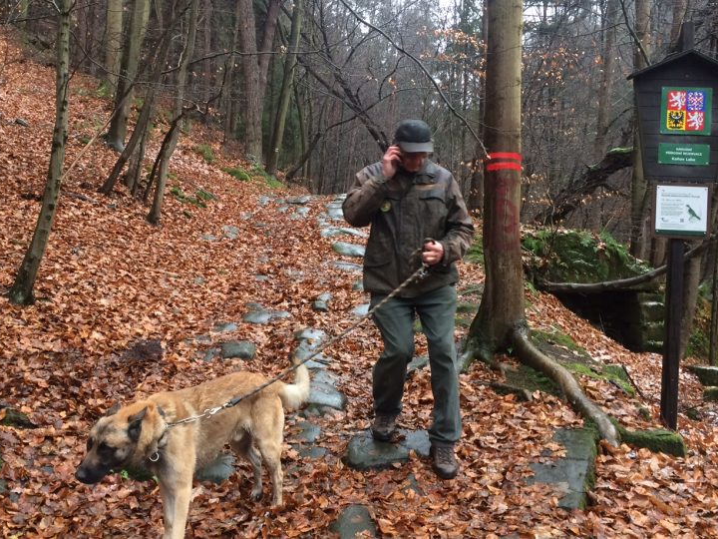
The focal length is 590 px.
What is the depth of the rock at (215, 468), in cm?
549.6
